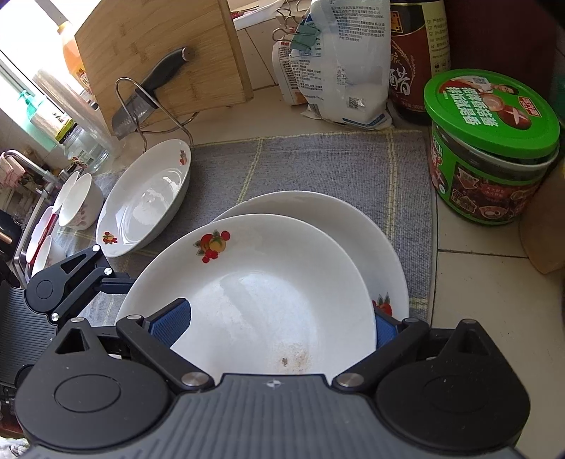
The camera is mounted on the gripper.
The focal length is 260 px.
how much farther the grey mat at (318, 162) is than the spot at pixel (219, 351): 83 mm.
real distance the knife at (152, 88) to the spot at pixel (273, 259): 283 mm.
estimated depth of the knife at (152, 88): 271 mm.
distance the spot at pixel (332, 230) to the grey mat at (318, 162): 98 mm.
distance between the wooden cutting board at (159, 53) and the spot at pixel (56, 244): 382 mm.
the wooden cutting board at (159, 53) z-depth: 244 mm.
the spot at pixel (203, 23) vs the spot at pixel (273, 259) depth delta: 35 mm.
